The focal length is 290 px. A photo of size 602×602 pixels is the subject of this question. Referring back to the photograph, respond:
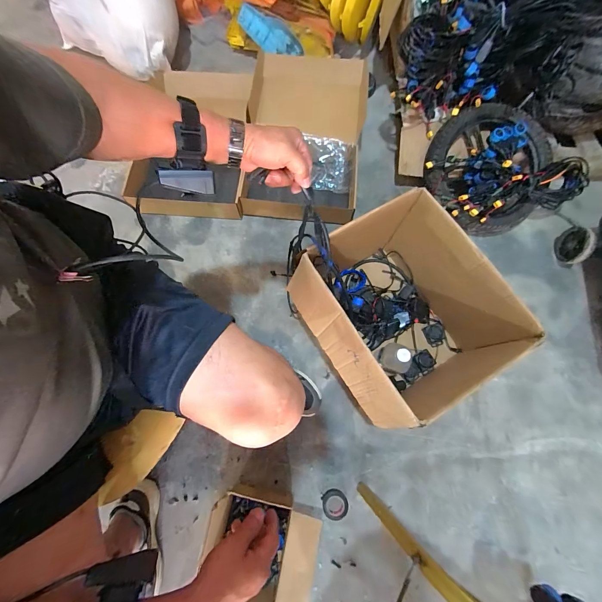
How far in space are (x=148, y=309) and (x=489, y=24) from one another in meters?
1.034

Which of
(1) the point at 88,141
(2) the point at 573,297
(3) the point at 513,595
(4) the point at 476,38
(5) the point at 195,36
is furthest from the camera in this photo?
(5) the point at 195,36

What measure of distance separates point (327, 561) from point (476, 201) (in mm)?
1019

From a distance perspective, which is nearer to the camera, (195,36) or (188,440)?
(188,440)

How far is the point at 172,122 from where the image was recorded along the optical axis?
0.325 m

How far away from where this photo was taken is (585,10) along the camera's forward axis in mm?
662

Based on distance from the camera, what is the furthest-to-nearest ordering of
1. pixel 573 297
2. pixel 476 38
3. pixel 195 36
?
pixel 195 36
pixel 573 297
pixel 476 38

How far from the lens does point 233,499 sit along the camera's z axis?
0.698 meters

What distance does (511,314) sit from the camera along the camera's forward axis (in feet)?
1.939

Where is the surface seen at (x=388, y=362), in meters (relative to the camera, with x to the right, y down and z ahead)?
(0.212, 0.149, 0.703)

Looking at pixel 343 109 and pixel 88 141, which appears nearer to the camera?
pixel 88 141

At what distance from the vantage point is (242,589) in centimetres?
34.4

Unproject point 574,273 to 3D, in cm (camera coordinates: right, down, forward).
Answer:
(83.6, -8.4, 88.5)

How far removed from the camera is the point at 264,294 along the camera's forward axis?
0.854 m

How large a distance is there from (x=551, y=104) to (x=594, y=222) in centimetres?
43.9

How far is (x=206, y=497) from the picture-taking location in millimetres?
714

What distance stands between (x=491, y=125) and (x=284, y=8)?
0.823 metres

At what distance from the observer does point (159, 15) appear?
89.6cm

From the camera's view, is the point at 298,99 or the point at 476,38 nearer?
the point at 476,38

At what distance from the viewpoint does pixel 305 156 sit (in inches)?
16.06

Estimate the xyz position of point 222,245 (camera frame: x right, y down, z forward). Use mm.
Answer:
(-246, -174, 911)

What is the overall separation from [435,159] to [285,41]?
2.330 ft

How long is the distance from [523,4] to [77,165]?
1345 millimetres
